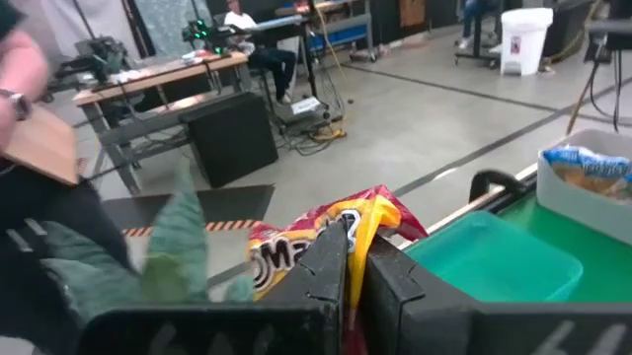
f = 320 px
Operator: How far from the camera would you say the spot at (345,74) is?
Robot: 4724 millimetres
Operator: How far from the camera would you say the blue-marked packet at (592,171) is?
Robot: 397 millimetres
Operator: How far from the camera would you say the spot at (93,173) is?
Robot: 3244 millimetres
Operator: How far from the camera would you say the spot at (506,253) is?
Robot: 389 millimetres
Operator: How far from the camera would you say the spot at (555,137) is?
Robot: 2296 millimetres
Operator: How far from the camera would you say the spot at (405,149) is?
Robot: 2542 millimetres
